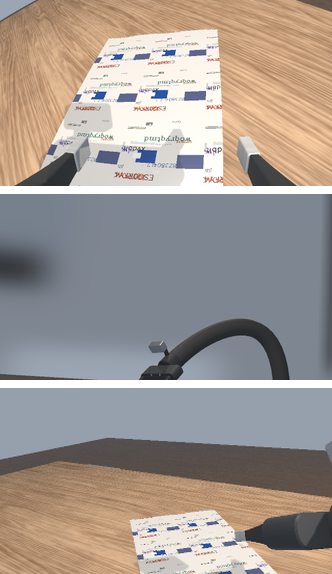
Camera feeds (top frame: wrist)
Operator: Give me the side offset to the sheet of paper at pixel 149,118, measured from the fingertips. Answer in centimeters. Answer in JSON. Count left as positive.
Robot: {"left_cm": 2.3}
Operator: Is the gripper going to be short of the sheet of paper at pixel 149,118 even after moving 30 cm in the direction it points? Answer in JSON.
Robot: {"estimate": false}
